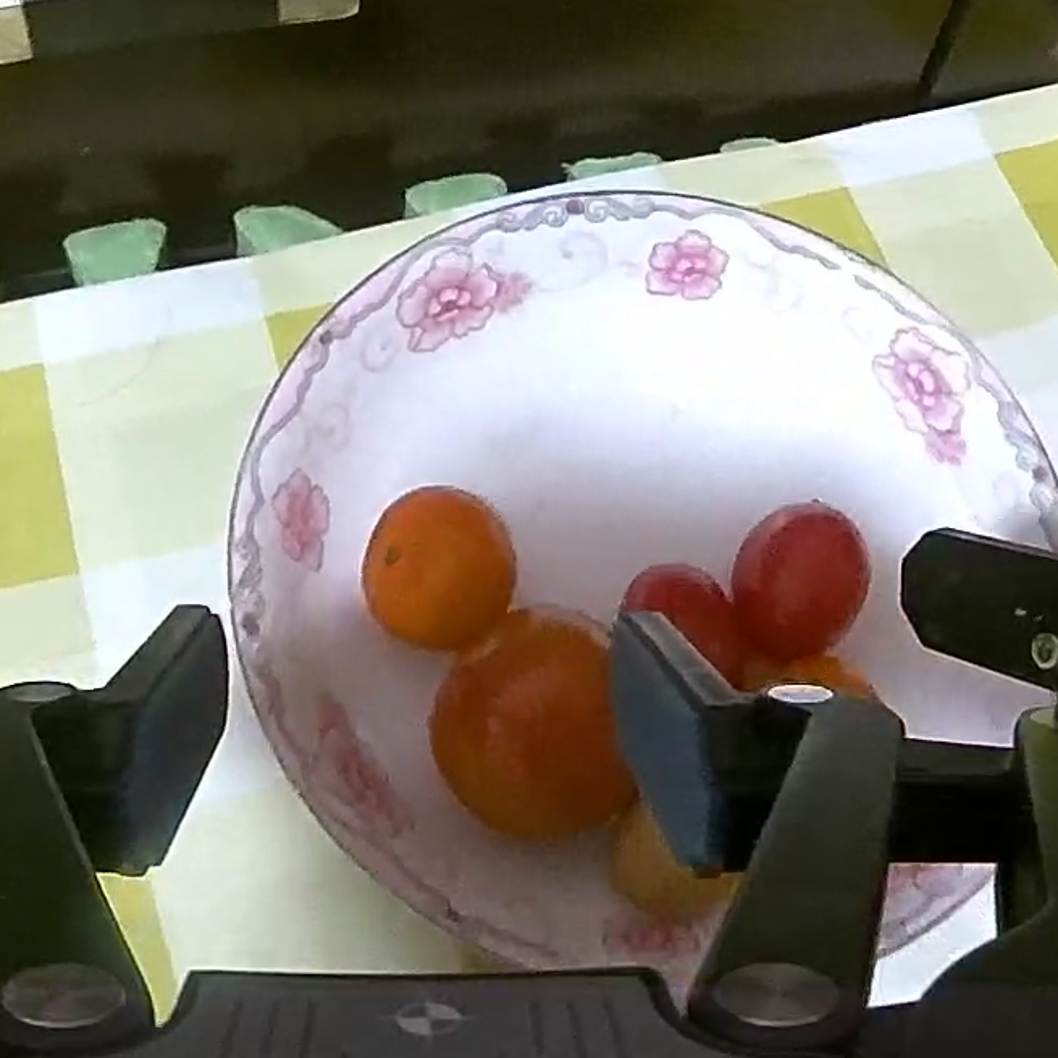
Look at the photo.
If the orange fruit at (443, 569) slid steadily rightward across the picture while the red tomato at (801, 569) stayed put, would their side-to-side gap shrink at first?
yes

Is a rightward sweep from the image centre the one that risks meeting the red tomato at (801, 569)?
yes

